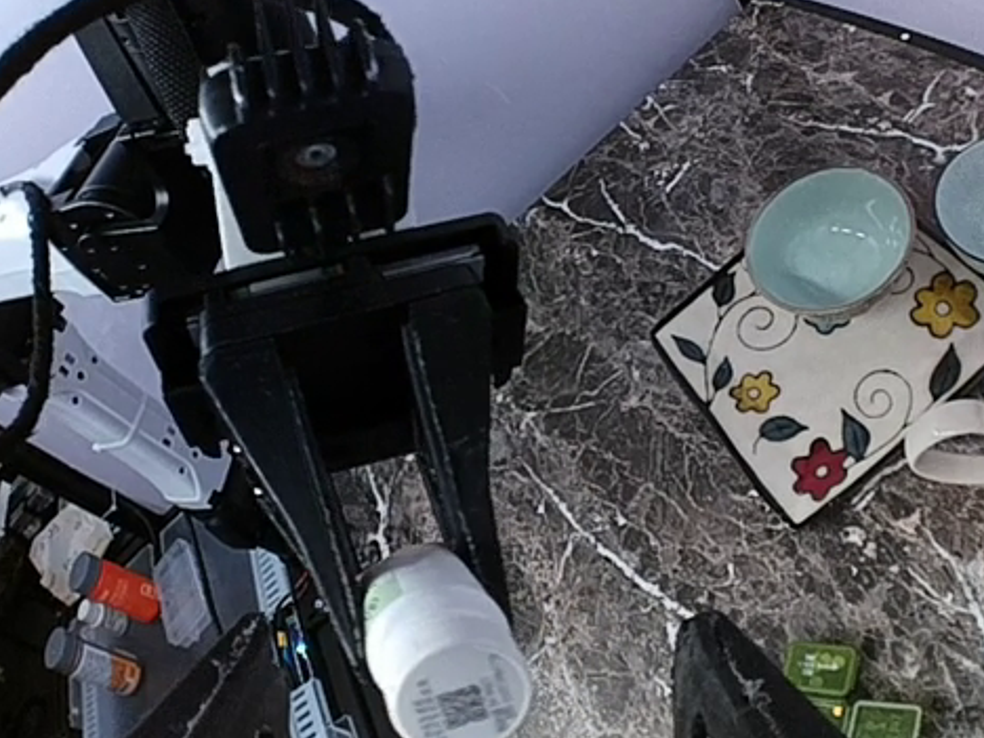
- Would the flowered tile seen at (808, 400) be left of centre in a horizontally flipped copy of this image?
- Yes.
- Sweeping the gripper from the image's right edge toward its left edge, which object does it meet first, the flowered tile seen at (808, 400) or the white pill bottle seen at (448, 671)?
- The flowered tile.
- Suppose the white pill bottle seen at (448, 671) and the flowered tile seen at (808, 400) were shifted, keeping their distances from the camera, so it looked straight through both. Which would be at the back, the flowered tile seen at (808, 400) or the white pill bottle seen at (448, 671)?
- The flowered tile.
